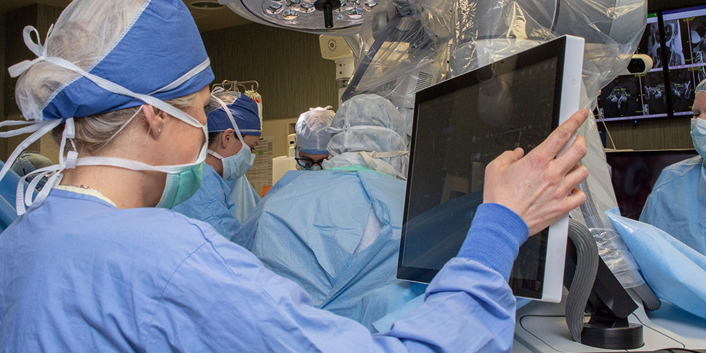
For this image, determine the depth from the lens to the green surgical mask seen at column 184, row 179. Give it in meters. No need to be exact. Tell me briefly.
Its depth is about 1.2 m.
